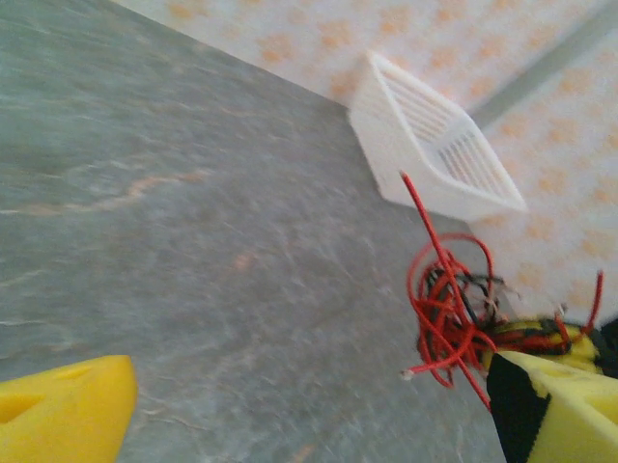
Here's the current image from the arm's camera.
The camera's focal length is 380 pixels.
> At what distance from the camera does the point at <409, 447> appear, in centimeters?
Seen from the camera, the point at <409, 447> lies at a depth of 36.7 cm.
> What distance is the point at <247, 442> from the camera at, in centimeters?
Relative to the camera, the point at <247, 442> sits at a depth of 27.5 cm.
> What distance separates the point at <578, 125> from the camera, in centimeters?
Along the camera's viewing axis, the point at <578, 125> is 69.3 cm out.
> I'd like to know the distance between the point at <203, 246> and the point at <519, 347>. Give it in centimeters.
From the point at <203, 246> to the point at <519, 347> it is 26.0 cm.
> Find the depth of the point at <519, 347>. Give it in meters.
Measured from the camera, the point at <519, 347> is 0.255 m away.
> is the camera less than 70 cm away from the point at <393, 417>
Yes
